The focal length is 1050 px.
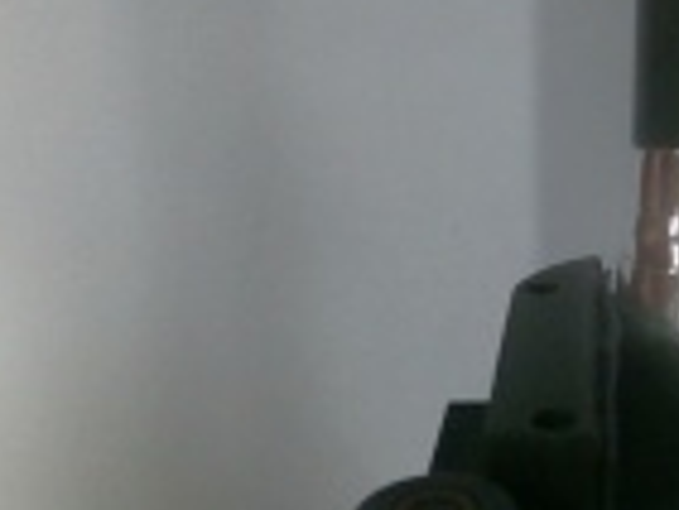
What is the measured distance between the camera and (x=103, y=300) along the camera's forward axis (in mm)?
171

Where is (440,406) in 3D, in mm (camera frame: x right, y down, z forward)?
(15, 22, 156)

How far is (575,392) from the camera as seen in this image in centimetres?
7.2

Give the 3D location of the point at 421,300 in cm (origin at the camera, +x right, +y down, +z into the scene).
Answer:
(1.2, 0.7, 15.7)

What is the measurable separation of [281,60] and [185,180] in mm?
23

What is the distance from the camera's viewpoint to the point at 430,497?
0.223ft

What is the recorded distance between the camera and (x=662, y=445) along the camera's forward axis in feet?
0.245

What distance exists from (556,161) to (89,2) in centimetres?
7.3

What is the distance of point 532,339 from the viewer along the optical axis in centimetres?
8.1

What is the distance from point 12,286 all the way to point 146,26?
0.145ft

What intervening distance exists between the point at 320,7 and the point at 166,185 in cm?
3.5

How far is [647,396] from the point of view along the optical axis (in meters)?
0.075

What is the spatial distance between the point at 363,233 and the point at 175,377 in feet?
0.118

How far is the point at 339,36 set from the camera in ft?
0.522

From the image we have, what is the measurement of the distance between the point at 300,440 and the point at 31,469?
0.042m

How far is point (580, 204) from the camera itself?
149mm

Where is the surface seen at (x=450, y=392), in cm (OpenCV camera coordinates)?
(1.7, 2.0, 15.6)

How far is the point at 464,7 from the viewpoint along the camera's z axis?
0.503 ft
